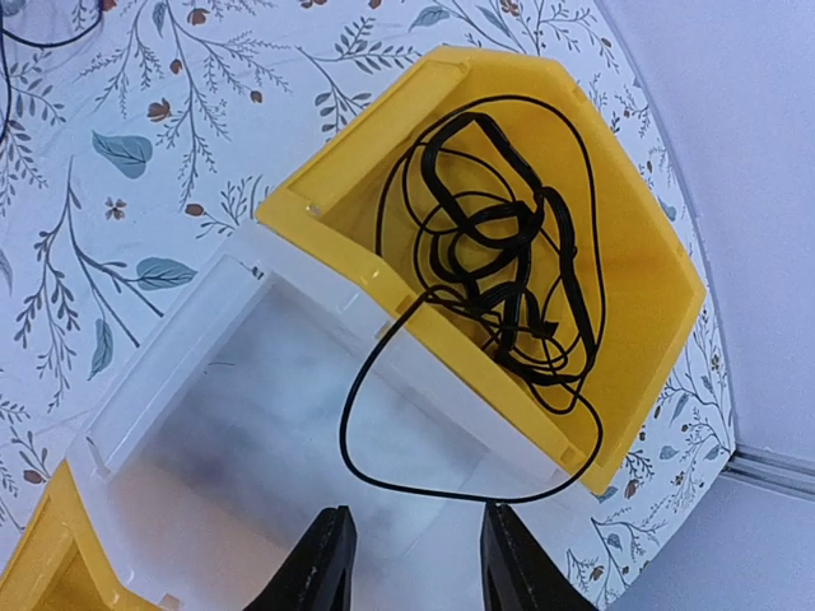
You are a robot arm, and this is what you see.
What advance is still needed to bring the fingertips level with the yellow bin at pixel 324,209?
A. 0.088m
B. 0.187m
A.
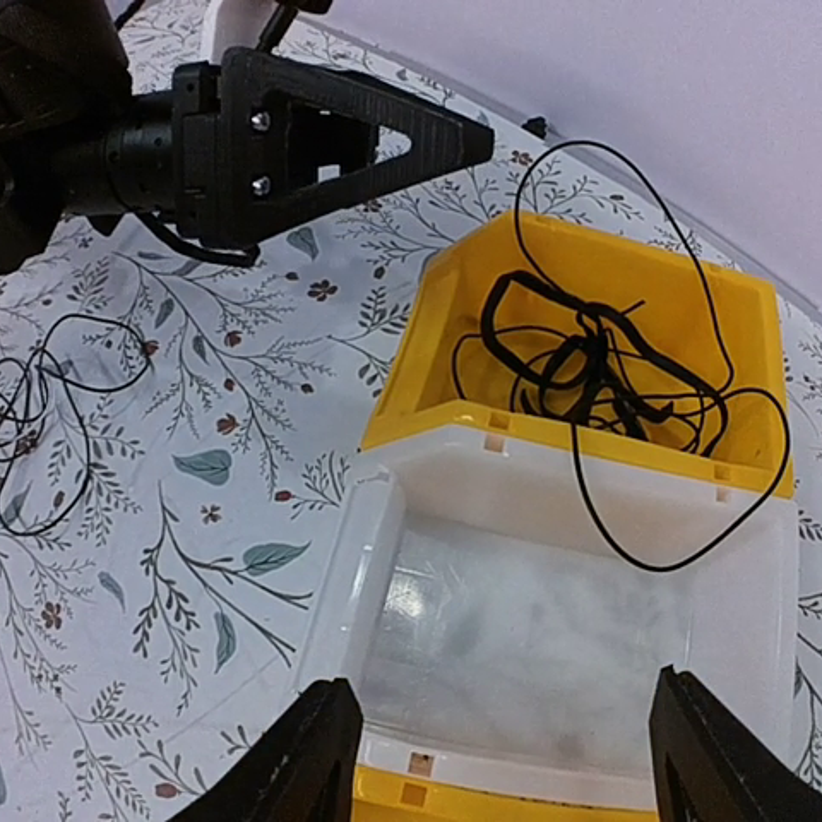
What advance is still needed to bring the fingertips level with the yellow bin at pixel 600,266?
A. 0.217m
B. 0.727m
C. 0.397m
A.
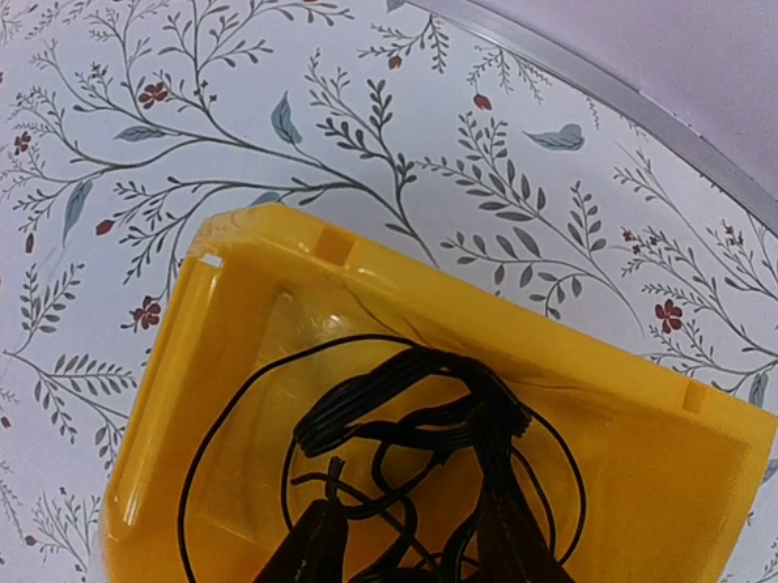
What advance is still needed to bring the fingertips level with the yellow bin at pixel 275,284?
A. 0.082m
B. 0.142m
A.
